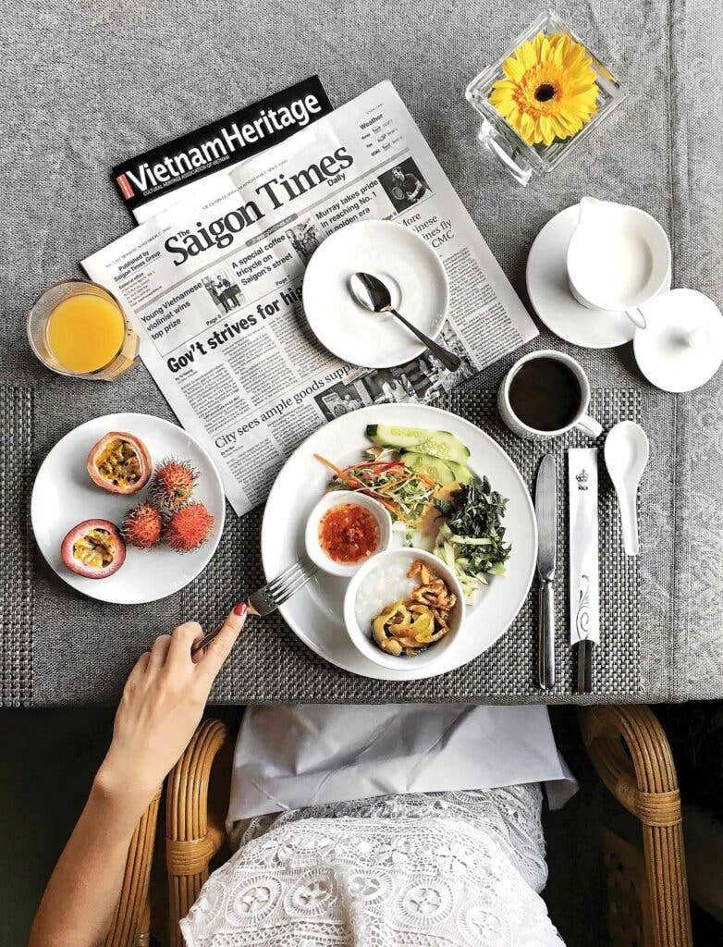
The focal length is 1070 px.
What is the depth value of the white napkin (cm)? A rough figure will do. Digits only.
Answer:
110
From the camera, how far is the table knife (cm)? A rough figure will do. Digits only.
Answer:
99
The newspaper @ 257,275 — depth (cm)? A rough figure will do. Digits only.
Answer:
101
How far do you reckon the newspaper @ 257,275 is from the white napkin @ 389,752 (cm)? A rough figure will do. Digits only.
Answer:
50
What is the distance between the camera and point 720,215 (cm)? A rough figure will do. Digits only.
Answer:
101
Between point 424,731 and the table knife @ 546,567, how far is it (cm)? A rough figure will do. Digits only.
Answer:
24
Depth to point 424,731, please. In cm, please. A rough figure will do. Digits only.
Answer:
111
